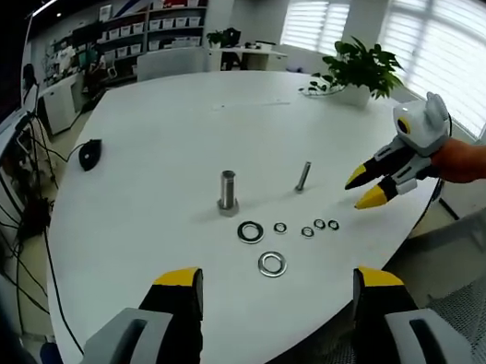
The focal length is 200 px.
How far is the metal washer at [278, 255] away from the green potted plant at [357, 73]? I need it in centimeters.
92.5 cm
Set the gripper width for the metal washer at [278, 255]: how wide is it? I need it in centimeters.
3.6 cm
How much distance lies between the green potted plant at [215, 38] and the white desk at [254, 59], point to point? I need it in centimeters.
79.0 cm
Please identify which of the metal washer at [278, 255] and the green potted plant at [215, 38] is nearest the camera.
the metal washer
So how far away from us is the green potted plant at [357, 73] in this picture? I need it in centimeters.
77.2 cm
